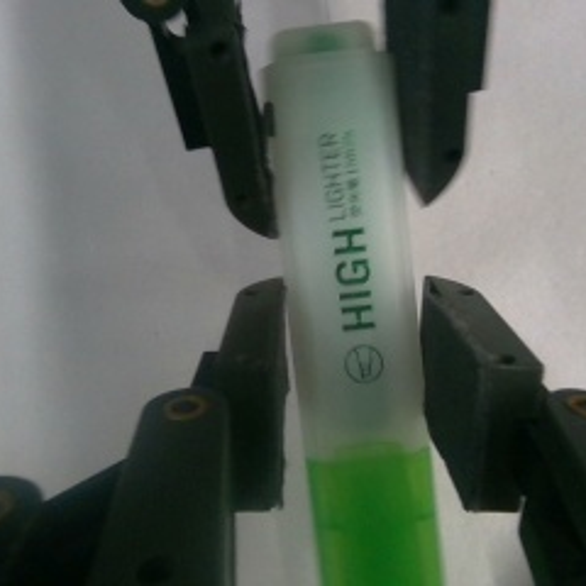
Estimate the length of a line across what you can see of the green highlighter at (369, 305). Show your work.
True span: about 2.1 cm
Edge pixels: (288, 314), (415, 301)
Span in the image = sqrt((415 - 288)^2 + (314 - 301)^2) = 128 px
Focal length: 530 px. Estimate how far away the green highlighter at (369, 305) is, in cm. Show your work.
Distance = focal length * true span / span in the image = 530 * 2.1 / 128 = 8.7 cm
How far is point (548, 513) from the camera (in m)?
0.07
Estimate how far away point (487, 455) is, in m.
0.07
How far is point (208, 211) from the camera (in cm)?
14.4
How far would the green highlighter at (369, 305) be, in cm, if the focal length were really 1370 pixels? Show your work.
Distance = focal length * true span / span in the image = 1370 * 2.1 / 128 = 22.5 cm
